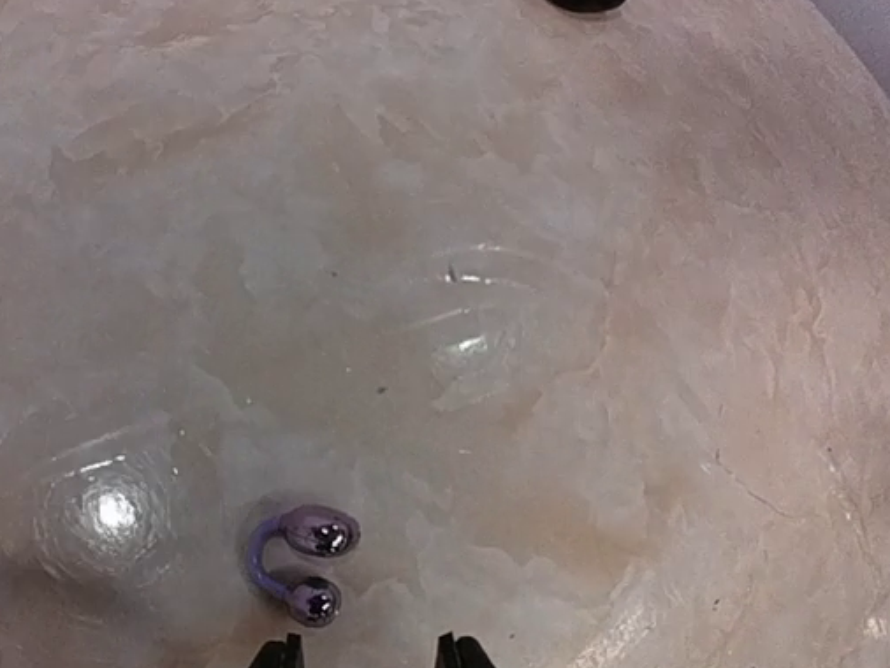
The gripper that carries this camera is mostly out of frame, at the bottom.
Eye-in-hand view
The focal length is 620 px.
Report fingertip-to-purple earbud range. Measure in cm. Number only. 6
